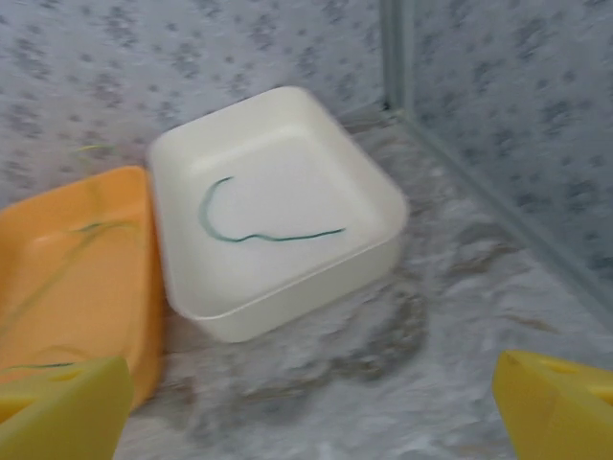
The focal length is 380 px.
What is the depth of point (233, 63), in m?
0.549
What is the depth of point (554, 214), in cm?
44.3
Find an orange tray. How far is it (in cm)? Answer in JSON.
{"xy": [81, 297], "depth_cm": 48.2}
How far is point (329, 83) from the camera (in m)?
0.625
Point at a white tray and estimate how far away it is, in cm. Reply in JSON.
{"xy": [303, 179], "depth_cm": 54.9}
